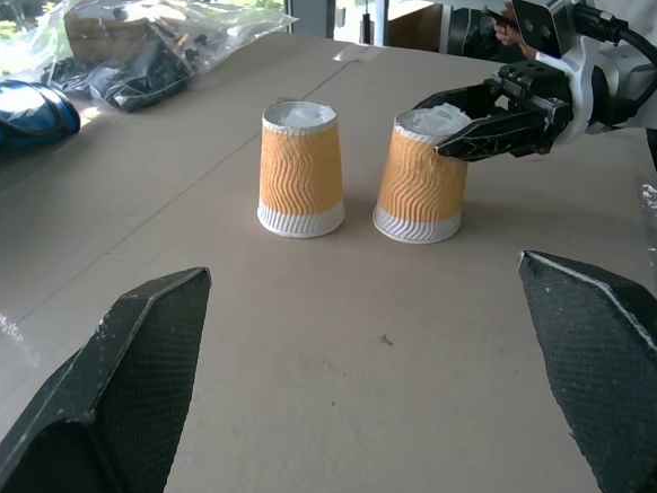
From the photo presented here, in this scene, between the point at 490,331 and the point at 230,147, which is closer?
the point at 490,331

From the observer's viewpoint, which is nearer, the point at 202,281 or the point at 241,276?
the point at 202,281

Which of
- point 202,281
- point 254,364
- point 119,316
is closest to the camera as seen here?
point 119,316

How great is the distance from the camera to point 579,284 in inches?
3.07

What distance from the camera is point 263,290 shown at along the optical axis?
0.30 metres

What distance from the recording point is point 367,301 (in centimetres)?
29.7

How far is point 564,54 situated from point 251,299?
265 millimetres

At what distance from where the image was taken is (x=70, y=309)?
0.932 ft

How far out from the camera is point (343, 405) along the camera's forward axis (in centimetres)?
23.6

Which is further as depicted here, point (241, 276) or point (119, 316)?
point (241, 276)

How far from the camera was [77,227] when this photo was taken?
13.88 inches

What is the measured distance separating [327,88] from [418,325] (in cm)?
39.8

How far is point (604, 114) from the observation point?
31.8cm

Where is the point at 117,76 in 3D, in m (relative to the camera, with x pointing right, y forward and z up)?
(-0.248, 0.521, 0.202)

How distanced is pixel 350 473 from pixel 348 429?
0.02 metres

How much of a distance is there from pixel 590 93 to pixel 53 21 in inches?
24.07

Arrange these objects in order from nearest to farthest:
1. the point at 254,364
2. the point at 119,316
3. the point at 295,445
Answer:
the point at 119,316 < the point at 295,445 < the point at 254,364

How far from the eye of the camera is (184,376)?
82 mm

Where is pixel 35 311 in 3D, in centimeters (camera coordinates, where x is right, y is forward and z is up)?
(-19.0, 28.2, -4.3)

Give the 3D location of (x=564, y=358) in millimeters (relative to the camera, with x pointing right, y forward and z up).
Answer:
(43, 80, -20)

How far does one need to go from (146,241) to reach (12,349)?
0.12 meters

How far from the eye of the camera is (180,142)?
46.6 cm

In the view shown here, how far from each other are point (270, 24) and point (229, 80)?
0.584 ft
